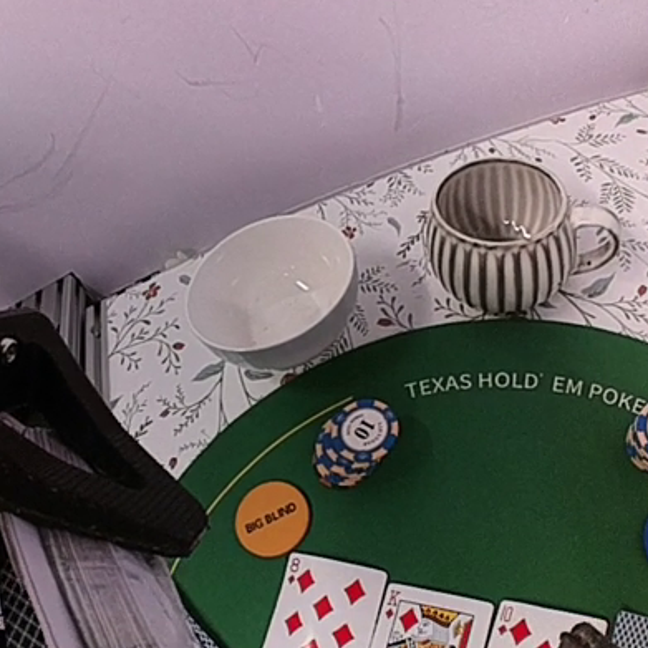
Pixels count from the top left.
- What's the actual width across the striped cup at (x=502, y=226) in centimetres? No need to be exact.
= 10
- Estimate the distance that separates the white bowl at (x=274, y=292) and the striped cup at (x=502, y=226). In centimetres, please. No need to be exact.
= 17
